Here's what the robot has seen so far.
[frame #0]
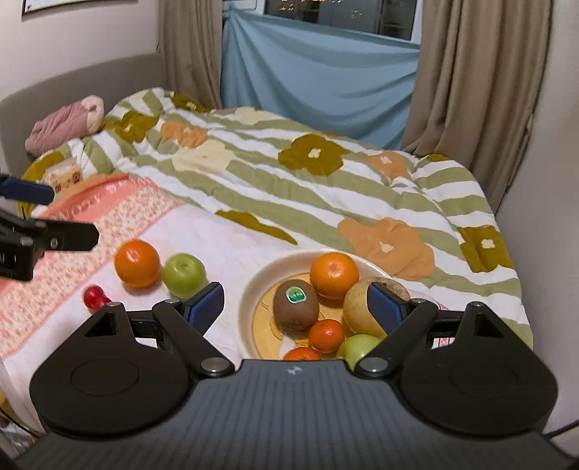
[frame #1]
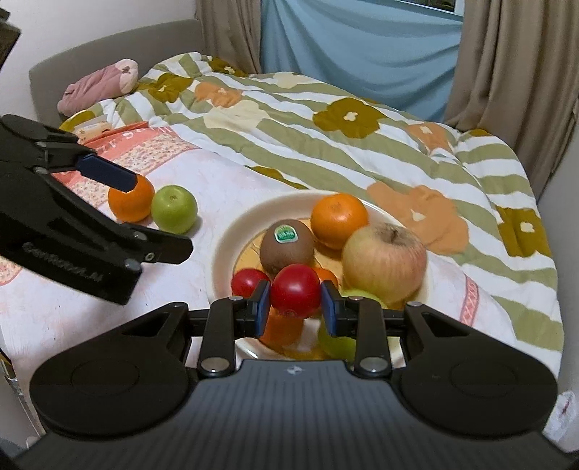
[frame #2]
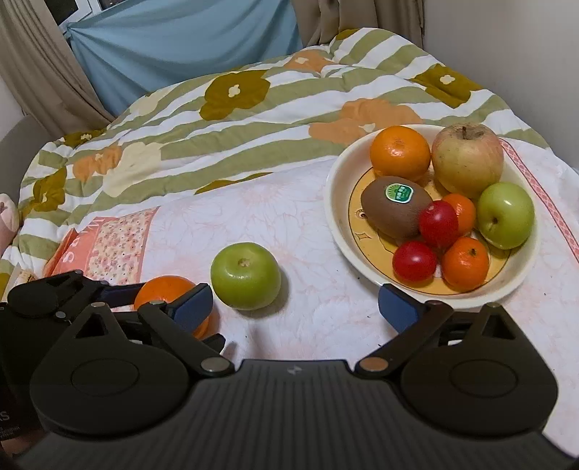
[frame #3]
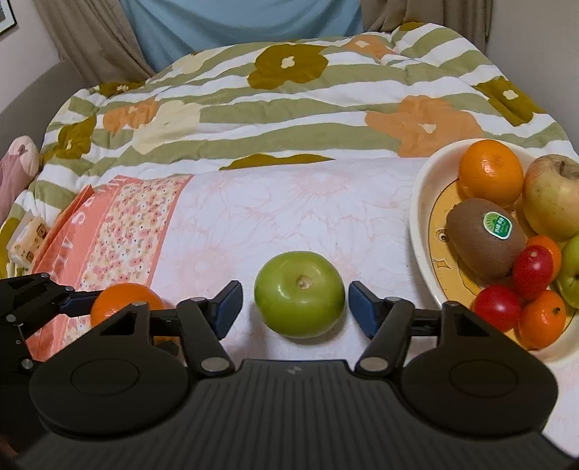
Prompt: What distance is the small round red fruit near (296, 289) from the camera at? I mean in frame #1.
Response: 13.4 centimeters.

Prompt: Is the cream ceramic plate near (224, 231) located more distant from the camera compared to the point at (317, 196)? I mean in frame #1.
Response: No.

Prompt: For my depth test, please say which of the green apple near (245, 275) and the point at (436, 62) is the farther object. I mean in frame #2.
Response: The point at (436, 62).

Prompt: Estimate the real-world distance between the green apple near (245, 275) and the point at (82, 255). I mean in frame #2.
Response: 28.9 centimeters.

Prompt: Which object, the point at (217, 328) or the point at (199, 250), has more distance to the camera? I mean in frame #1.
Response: The point at (199, 250).

